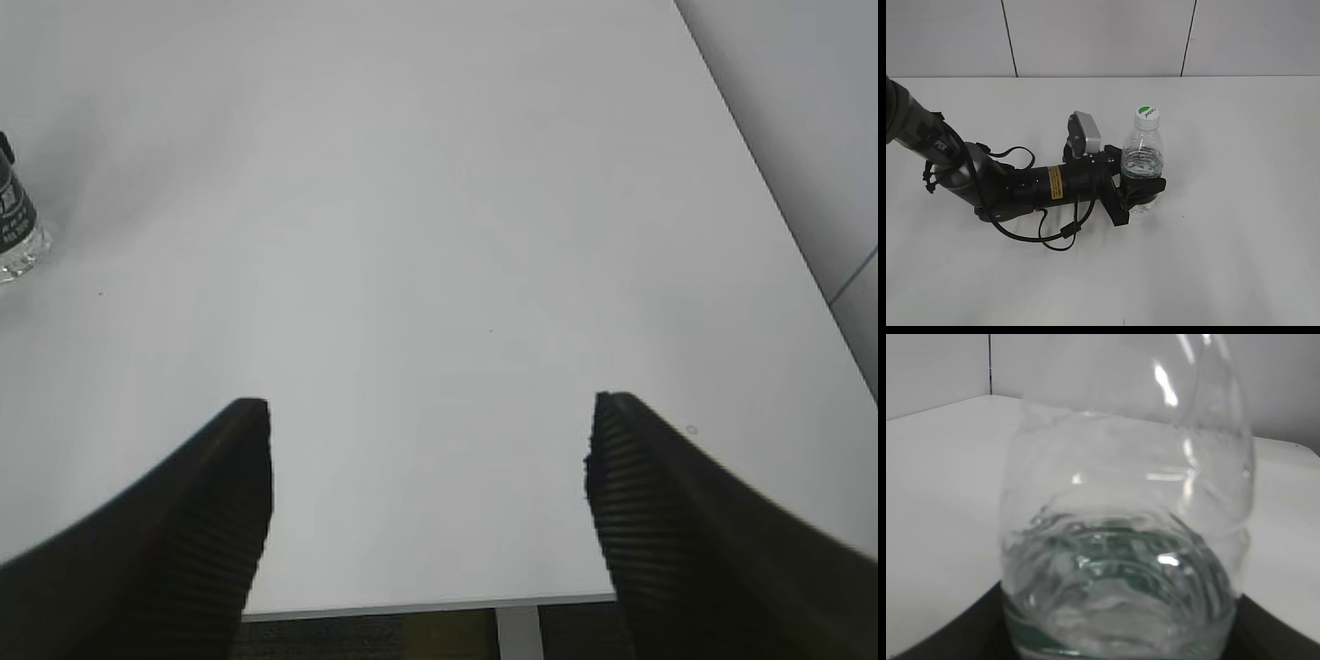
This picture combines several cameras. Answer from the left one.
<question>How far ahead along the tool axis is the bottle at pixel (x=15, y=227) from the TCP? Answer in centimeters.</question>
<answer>approx. 30.9 cm</answer>
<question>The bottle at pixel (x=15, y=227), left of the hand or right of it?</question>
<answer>left</answer>
